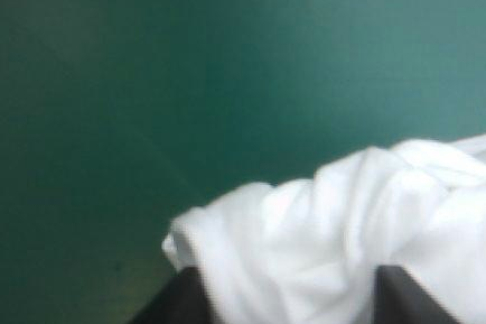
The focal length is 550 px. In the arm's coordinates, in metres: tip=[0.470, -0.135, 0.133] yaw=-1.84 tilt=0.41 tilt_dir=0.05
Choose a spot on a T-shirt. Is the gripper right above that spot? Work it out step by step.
T-shirt: at (307, 266)
Going straight down, the gripper lands at: (300, 301)
Error right in the image ~ 0.002 m
Error up in the image ~ 0.007 m
Image right, in the arm's axes = (cos(yaw), sin(yaw)) = (cos(-1.84), sin(-1.84)) = (-0.266, -0.964)
Image up, in the arm's axes = (-sin(yaw), cos(yaw)) = (0.964, -0.266)
Move = error right * image right + error up * image up = 0.002 * (-0.266, -0.964) + 0.007 * (0.964, -0.266) = (0.006, -0.004) m
Target = tip + move = (0.470, -0.135) + (0.006, -0.004) = (0.476, -0.139) m
Length of the move = sqrt(0.006**2 + (-0.004)**2) = 0.007 m
Lined up (within 0.02 m)? 0.007 < 0.02, so yes
